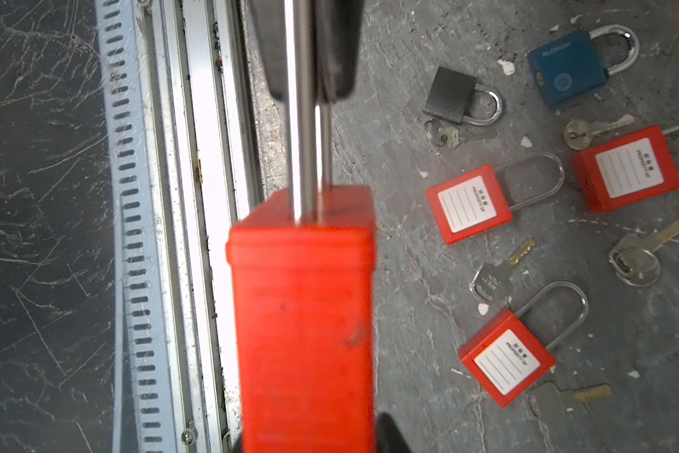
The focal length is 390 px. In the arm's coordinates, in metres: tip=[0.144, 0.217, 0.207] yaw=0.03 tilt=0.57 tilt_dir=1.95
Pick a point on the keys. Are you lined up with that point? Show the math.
Keys: pixel (636, 252)
Going straight down, the gripper lands at: (373, 297)
Gap right in the image ≈ 0.168 m
Gap up in the image ≈ 0.034 m
Image right, in the arm's axes = (cos(yaw), sin(yaw)) = (cos(0.03), sin(0.03)) = (1.000, 0.030)
Image up, in the arm's axes = (-sin(yaw), cos(yaw)) = (-0.030, 1.000)
Move = gap right · image right + gap up · image up = 0.168 · (1.000, 0.030) + 0.034 · (-0.030, 1.000) = (0.167, 0.039) m
Target = tip + move = (0.144, 0.217) + (0.167, 0.039) = (0.311, 0.256) m
Length of the move = √(0.167² + 0.039²) = 0.171 m
Lined up (within 0.02 m)? 0.171 ≥ 0.02, so no
